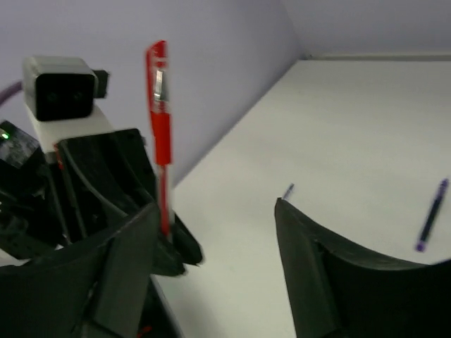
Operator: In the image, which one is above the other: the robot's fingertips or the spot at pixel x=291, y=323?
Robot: the robot's fingertips
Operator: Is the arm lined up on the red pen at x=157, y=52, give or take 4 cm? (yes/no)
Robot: no
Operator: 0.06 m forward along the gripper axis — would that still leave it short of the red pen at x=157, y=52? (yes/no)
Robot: no
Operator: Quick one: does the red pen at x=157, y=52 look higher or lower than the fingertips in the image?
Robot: higher
